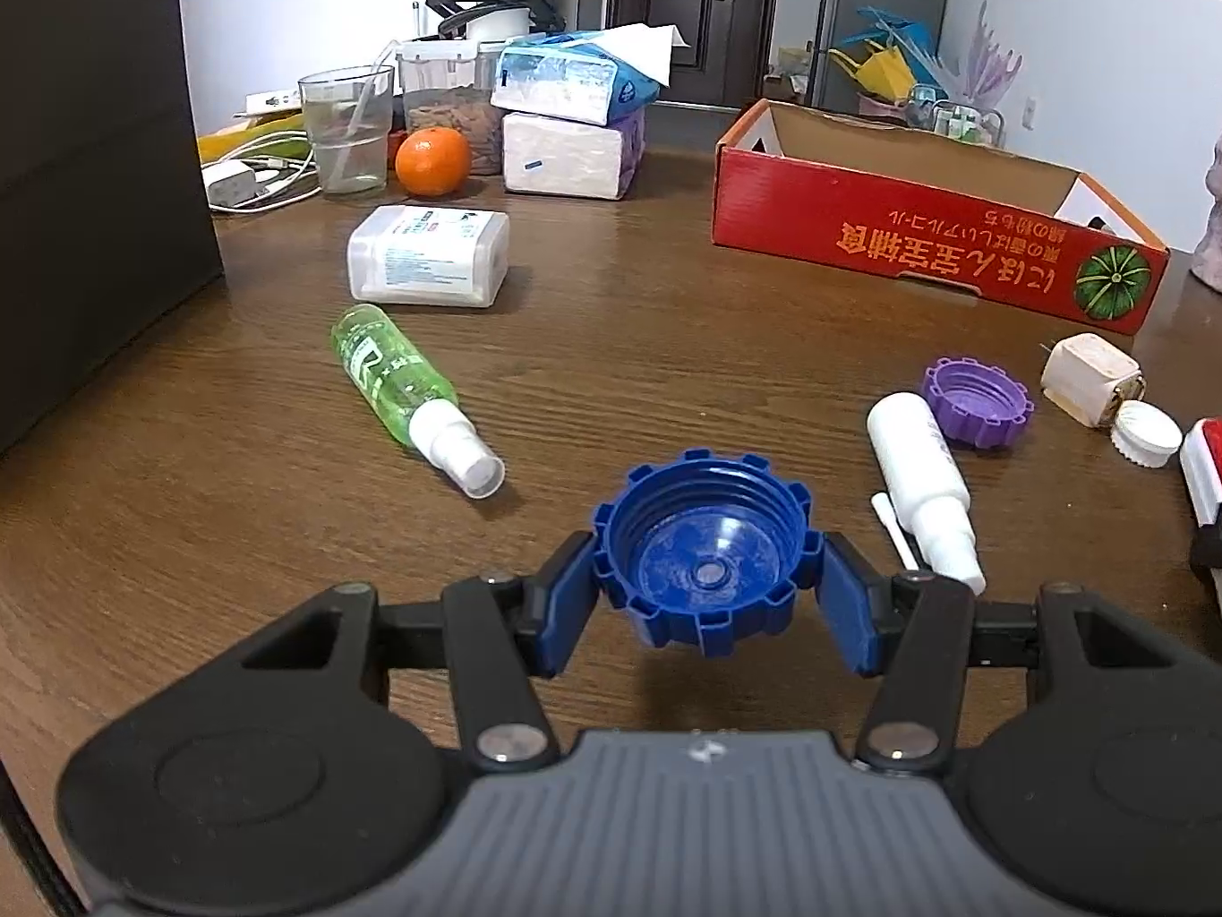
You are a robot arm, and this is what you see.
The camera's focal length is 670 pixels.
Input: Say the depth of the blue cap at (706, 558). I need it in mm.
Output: Maybe 155 mm.
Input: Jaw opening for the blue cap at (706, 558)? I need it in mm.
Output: Maybe 48 mm.
